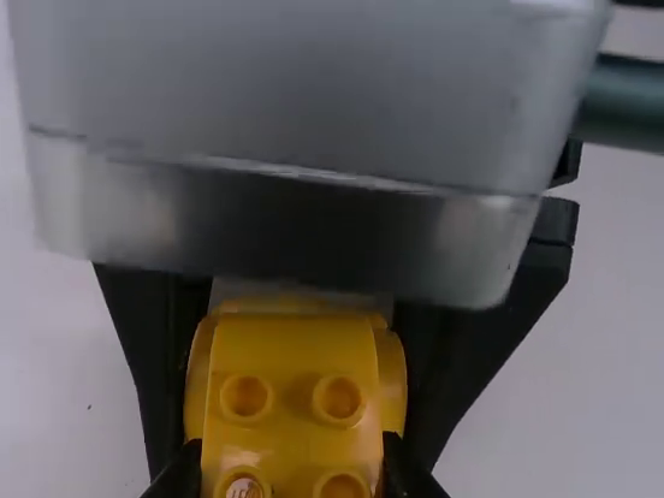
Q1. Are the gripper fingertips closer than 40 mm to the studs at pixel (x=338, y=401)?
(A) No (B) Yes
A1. (B)

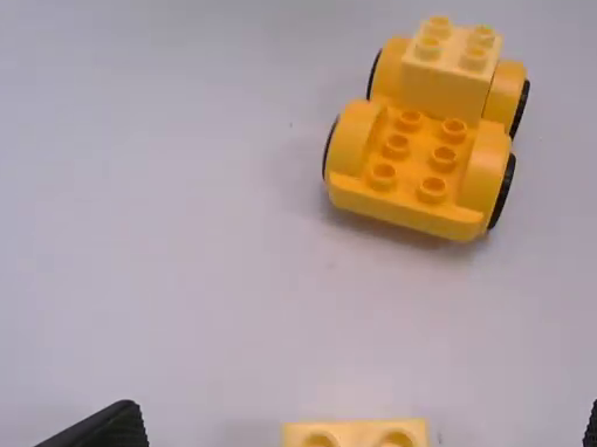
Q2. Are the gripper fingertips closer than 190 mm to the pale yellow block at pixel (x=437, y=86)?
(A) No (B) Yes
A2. (B)

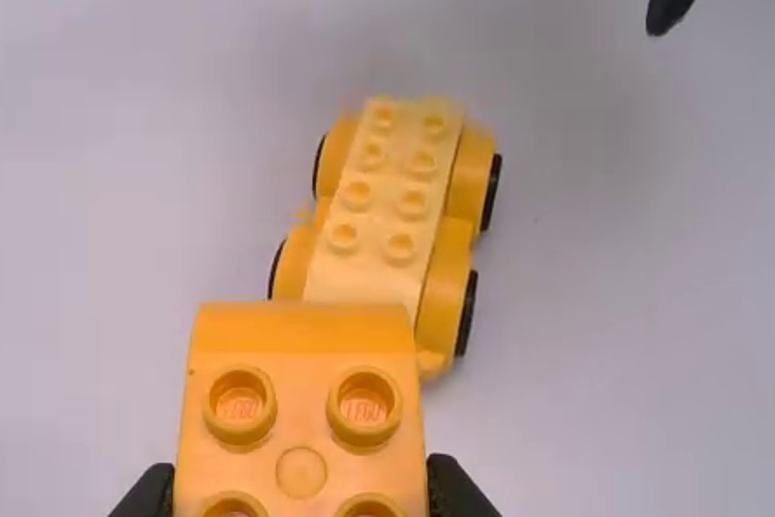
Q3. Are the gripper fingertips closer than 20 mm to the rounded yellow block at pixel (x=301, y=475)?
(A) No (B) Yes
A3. (B)

